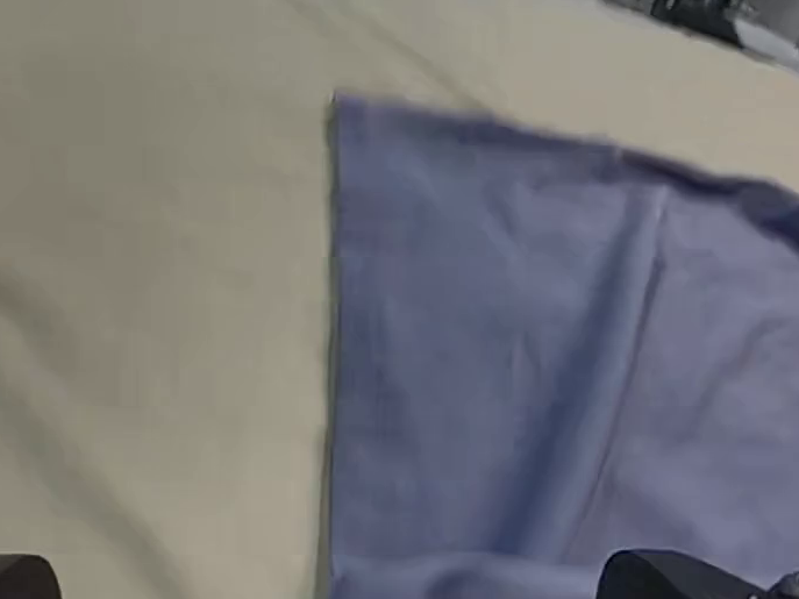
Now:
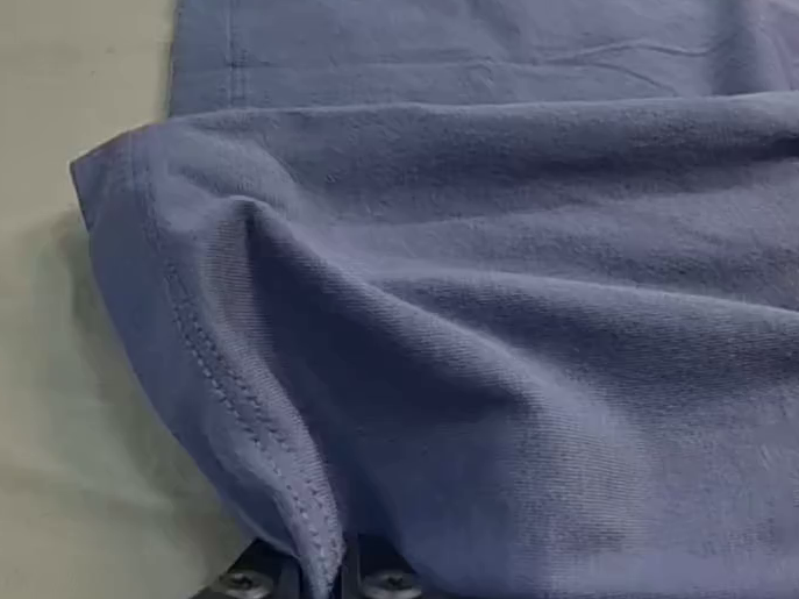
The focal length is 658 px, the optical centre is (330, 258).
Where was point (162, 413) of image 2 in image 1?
[348, 341]
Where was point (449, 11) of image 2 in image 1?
[480, 203]
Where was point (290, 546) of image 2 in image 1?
[403, 390]
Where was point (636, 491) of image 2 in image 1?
[537, 404]
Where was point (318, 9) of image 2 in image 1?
[411, 188]
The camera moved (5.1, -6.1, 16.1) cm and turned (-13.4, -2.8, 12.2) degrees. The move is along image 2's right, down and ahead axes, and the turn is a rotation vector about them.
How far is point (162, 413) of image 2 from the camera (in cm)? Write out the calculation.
Match in image 1: (348, 341)
Lens distortion: small
With the camera's turn undone = (348, 341) rotated by (13.4, 2.8, -12.2) degrees = (381, 178)
Shift in y = 178 − 413 = -235 px
Pixels from centre = 178 − 258 = -80 px
Depth = (focal length × move down − pixels from centre × move ahead) ÷ shift = (658 × (-6.1) − (-80) × 16.1) ÷ (-235) = (-4013.8 − (-1288)) ÷ (-235) = -2725.8 ÷ (-235) = 11.6 cm
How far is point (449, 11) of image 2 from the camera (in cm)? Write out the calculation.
Match in image 1: (480, 203)
Lens distortion: too large to triangulate
Depth ≈ 20.2 cm
